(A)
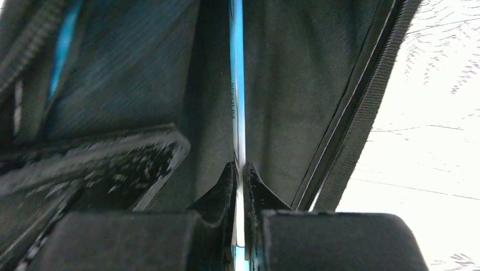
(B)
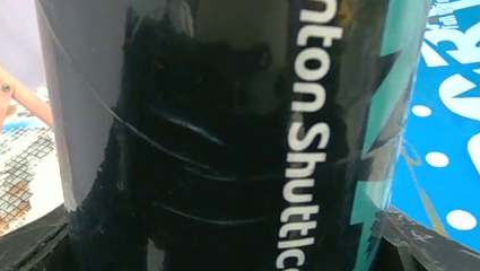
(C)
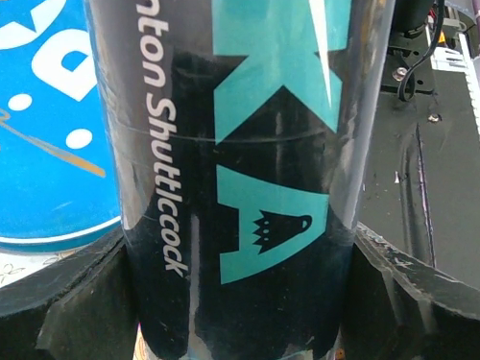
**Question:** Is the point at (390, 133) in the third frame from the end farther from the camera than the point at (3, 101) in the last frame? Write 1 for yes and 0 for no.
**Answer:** 0

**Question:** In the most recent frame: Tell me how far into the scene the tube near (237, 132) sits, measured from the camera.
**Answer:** 2.8 in

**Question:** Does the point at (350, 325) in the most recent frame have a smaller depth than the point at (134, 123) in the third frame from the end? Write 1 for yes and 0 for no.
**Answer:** 0

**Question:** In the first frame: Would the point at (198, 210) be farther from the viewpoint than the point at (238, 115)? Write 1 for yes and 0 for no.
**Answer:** 0

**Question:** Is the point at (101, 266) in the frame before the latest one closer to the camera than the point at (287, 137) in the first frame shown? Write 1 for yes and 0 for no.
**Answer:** 1

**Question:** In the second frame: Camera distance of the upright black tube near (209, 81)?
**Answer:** 2.4 in

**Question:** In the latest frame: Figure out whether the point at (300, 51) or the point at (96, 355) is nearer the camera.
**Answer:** the point at (300, 51)

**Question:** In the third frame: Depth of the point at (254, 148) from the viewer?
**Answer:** 2.9 in

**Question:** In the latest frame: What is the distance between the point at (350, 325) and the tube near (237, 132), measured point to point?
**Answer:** 3.1 in

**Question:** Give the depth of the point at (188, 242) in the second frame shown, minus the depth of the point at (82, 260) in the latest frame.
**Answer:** -1.2 in

